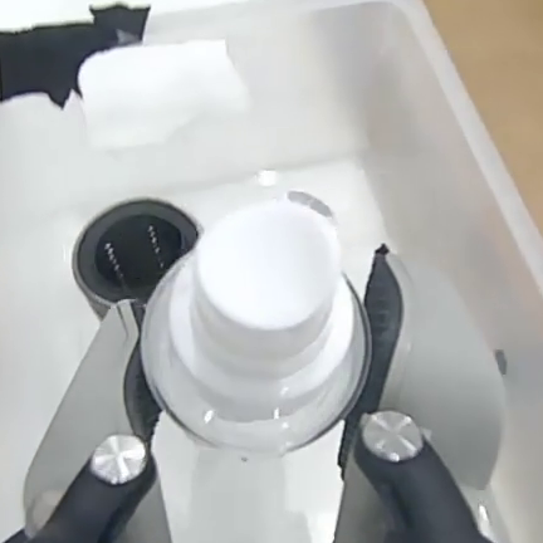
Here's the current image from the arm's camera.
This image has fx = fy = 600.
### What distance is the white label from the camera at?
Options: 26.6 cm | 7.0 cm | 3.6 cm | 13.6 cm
26.6 cm

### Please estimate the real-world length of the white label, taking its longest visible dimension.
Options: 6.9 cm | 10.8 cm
6.9 cm

